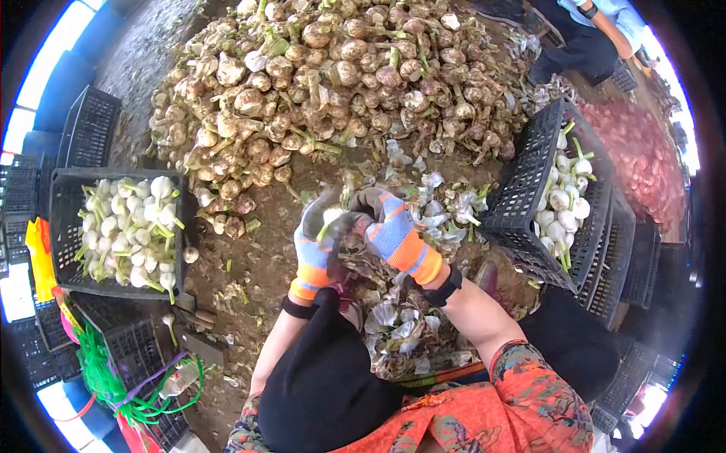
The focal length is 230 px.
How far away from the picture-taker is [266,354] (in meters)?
0.32

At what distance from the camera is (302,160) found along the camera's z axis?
0.57m

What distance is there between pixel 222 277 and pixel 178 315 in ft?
0.88

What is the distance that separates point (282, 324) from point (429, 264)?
239 millimetres

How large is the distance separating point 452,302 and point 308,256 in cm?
22.2

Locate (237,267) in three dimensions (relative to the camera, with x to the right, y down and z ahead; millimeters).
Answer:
(-303, 112, 567)

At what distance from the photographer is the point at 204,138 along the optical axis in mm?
408

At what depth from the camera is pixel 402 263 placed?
296mm

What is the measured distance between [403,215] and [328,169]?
33.9 centimetres

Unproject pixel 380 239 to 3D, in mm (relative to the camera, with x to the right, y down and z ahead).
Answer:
(38, 18, 294)

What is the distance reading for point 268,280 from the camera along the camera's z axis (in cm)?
57.3

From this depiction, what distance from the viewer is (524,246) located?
430mm

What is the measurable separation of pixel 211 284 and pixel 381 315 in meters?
0.48

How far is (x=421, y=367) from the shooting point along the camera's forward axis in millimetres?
479

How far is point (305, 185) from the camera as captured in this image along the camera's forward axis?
22.78 inches

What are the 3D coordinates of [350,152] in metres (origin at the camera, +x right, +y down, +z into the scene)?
(-0.001, -0.190, 0.577)

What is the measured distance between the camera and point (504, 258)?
0.57 metres

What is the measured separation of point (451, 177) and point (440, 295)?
1.249ft
